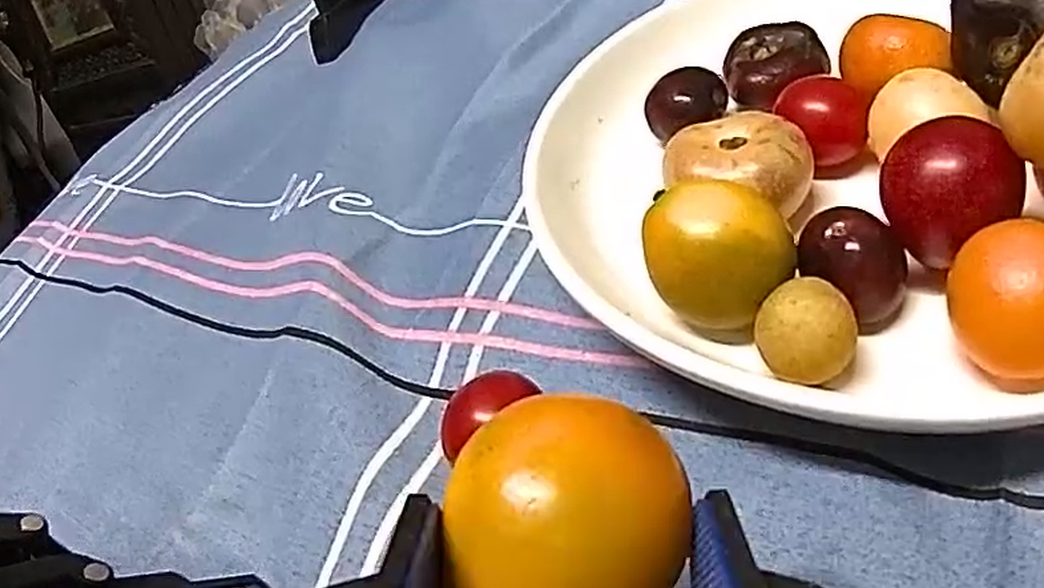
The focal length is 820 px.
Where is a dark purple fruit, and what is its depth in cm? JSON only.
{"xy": [846, 248], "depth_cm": 19.8}
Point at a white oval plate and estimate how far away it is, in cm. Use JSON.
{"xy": [595, 150], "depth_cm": 28.7}
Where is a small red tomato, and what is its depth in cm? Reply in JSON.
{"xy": [823, 109], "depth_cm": 25.0}
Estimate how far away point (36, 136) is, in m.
1.764
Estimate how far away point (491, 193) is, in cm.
31.3
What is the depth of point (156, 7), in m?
1.373
